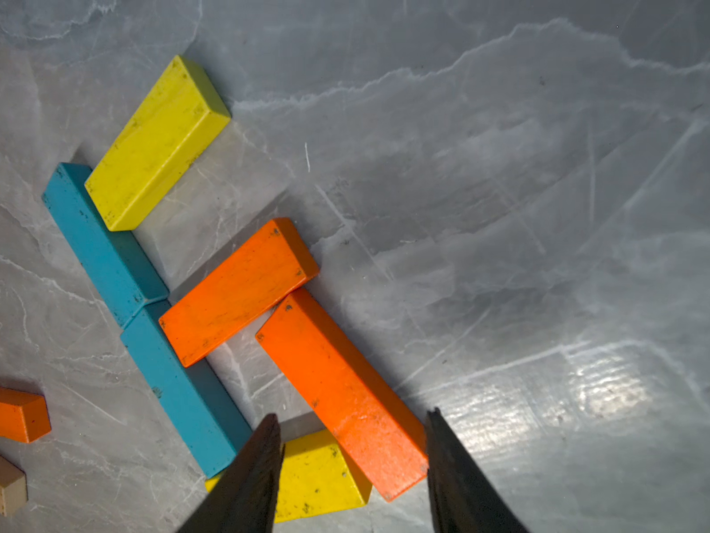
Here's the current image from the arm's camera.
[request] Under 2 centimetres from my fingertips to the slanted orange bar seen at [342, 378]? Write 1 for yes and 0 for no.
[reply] 0
